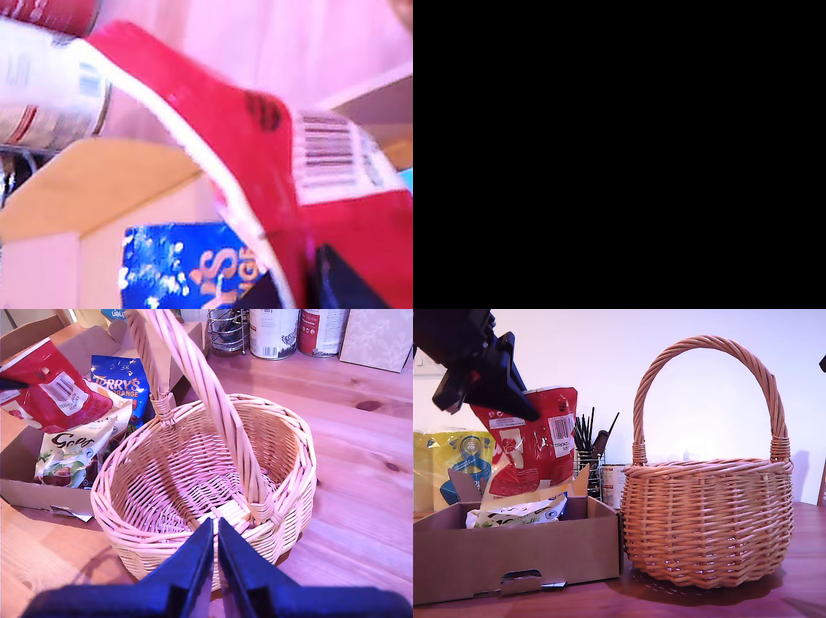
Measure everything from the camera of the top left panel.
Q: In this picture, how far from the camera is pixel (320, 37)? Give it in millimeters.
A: Approx. 384mm.
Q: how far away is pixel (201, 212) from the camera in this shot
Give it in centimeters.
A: Approx. 35.5cm.
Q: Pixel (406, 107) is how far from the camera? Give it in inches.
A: Approx. 10.9in.
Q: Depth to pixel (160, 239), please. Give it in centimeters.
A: Approx. 31.1cm.
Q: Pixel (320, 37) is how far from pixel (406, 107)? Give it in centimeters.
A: Approx. 11.8cm.
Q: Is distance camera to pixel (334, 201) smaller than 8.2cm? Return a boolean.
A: False
